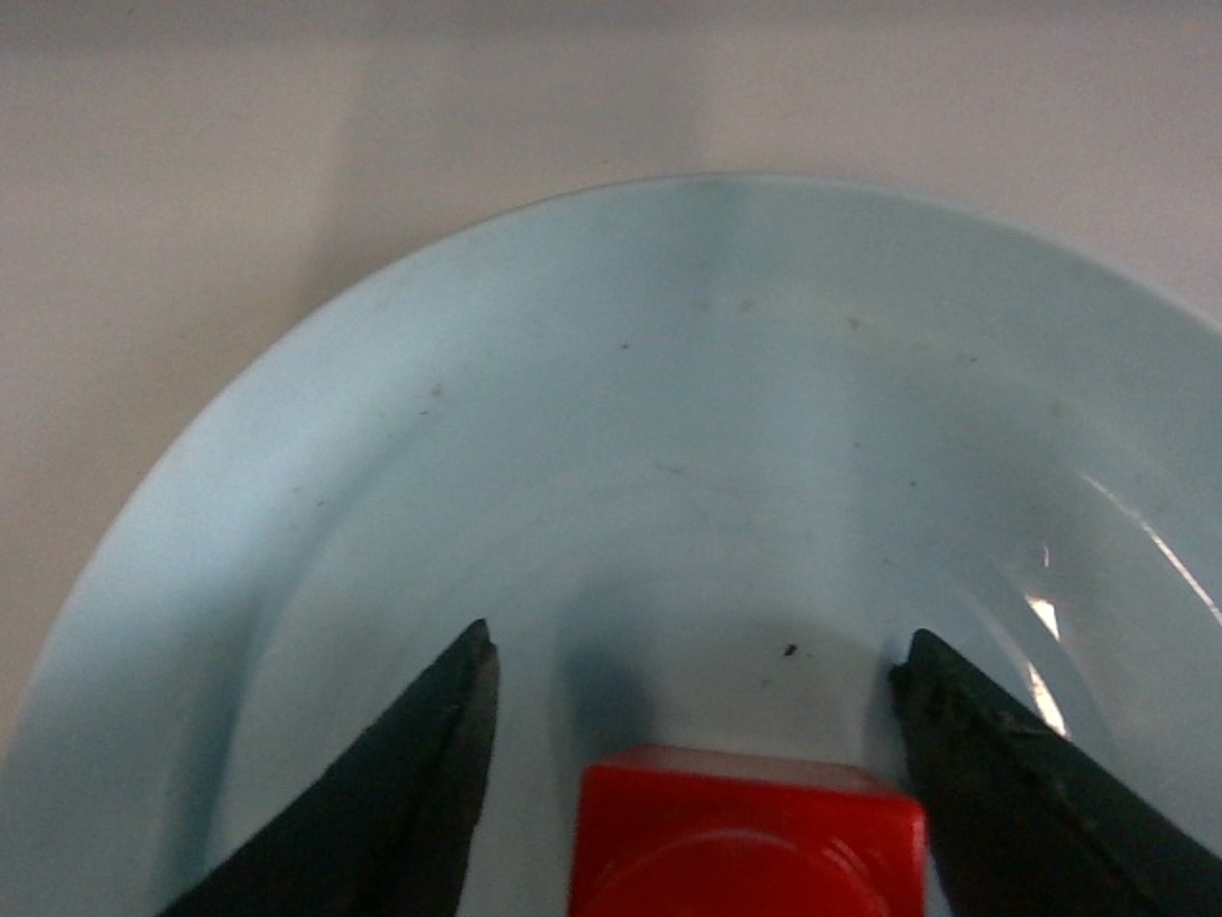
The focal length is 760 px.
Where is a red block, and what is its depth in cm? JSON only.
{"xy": [749, 841], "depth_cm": 7.4}
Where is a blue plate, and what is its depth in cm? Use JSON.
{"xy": [573, 381], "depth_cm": 11.9}
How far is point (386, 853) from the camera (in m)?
0.065
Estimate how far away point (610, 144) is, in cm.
14.0
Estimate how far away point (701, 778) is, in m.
0.078
